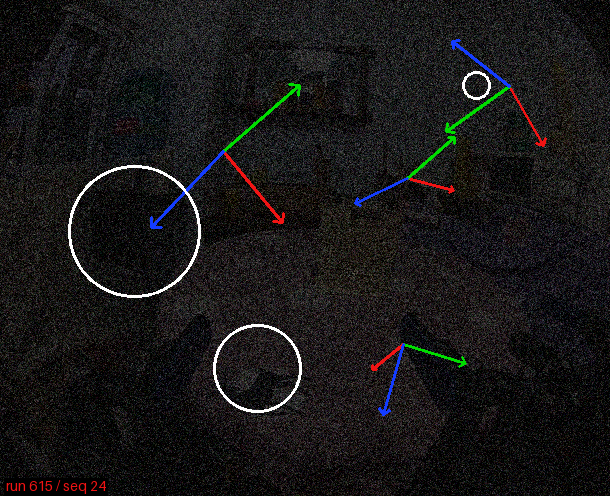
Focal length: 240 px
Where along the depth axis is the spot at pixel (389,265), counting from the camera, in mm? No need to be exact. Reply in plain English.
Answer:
Close to 382 mm.
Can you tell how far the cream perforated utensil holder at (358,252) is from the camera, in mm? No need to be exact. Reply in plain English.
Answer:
Close to 376 mm.
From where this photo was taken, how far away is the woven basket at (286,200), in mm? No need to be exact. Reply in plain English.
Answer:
About 930 mm from the camera.
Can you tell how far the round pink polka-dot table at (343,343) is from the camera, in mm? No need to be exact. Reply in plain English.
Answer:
The camera is 279 mm from the round pink polka-dot table at (343,343).
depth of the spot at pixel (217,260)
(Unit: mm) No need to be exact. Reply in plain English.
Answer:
It's about 508 mm away.
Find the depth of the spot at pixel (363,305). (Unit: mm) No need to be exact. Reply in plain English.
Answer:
Its depth is about 371 mm.
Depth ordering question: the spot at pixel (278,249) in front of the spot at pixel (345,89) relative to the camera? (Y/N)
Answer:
Y
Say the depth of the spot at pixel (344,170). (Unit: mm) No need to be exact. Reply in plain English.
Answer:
1302 mm or so.
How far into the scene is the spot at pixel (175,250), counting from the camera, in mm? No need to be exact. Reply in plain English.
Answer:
The depth is 1022 mm.
